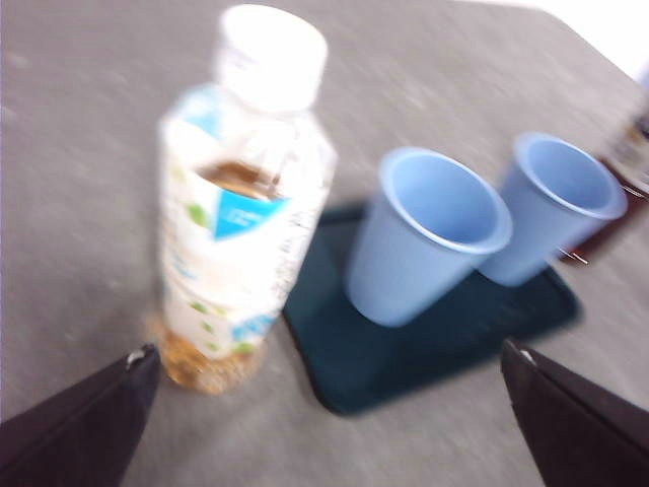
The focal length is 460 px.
How big is the sideways gap from the hand to the bottle at (248,157), and which way? Answer in metres. Digits only. Count left as positive.
=> 0.029
Find the distance between the bottle at (248,157) and the camera. Answer in metres. Digits only.
=> 0.153
Going by the picture from the wrist, should the gripper shift up or shift down to point at the bottle at (248,157)?
=> up
